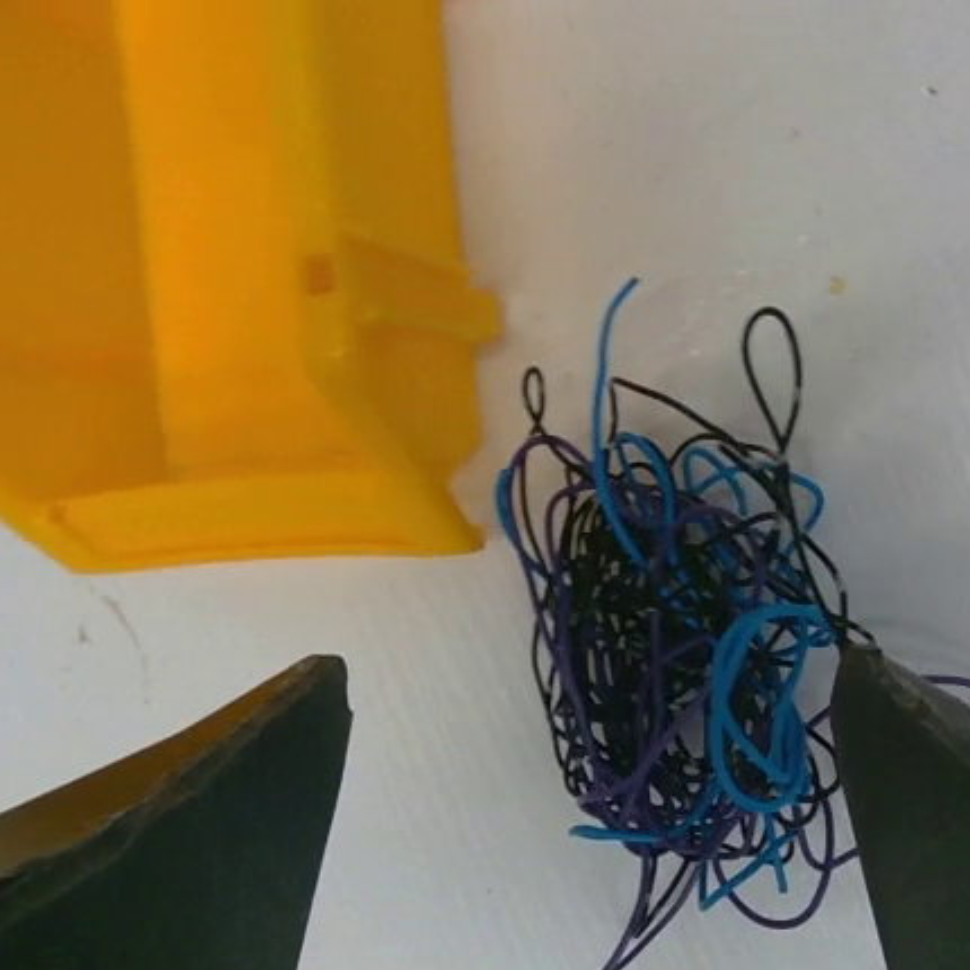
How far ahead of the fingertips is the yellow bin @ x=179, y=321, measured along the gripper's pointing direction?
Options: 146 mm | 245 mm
146 mm
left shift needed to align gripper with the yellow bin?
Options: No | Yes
Yes
